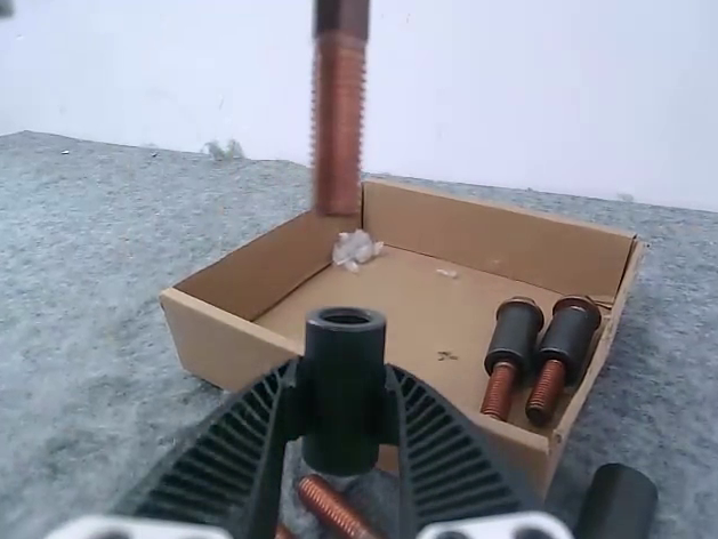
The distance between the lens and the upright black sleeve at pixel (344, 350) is 12 centimeters.
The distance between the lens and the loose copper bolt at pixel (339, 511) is 17 centimeters.
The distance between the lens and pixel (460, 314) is 27 centimeters.
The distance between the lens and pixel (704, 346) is 24 centimeters.
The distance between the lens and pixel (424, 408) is 11 centimeters.
